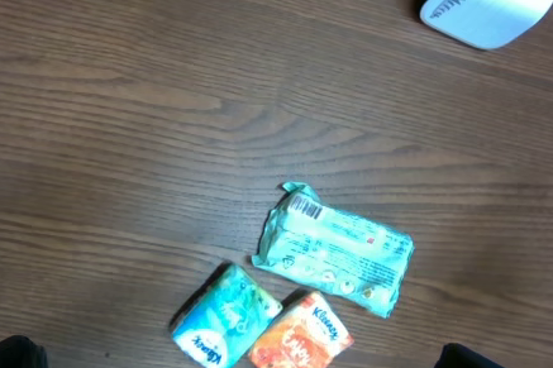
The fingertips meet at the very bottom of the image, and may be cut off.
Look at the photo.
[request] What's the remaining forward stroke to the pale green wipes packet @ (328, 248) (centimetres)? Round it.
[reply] about 21 centimetres
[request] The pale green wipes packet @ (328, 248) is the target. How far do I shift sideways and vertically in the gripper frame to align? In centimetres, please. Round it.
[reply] right: 7 centimetres, down: 10 centimetres
